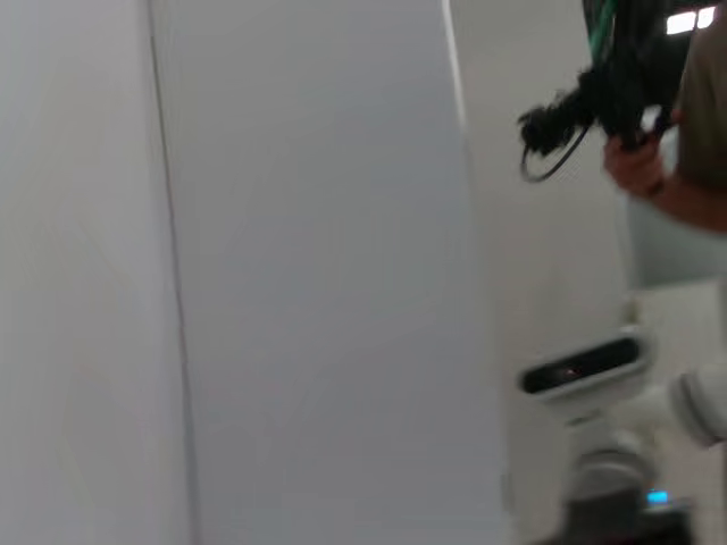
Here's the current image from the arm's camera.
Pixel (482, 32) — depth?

Approx. 1.75 m

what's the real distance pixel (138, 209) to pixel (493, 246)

Approx. 1.09 m

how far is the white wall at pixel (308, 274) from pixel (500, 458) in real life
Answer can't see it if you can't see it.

Approx. 0.30 m

